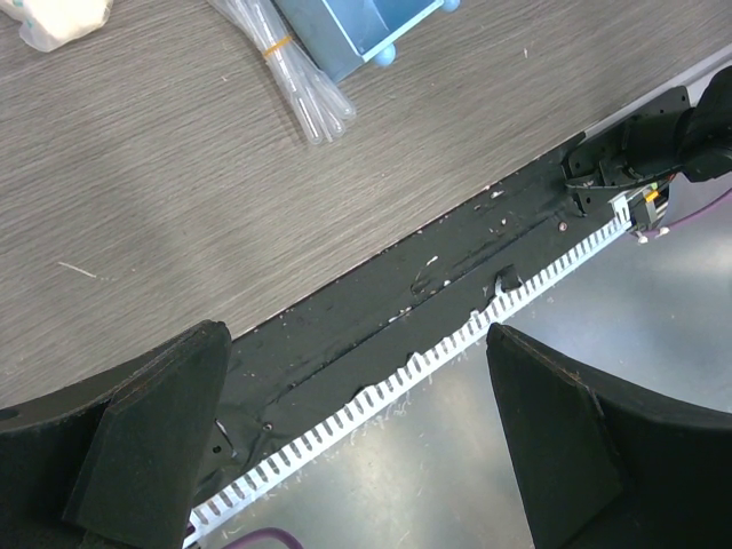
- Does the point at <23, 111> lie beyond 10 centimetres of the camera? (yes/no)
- yes
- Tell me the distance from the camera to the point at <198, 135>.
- 32.3 centimetres
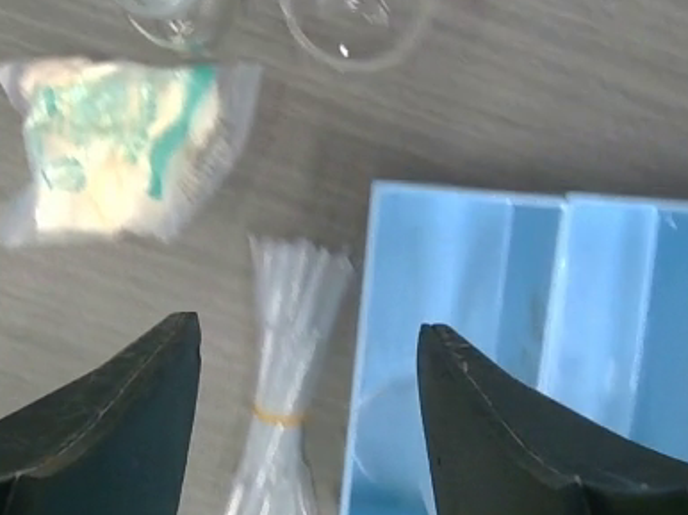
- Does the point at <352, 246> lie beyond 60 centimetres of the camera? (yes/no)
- no
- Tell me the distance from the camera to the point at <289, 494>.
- 32.5 centimetres
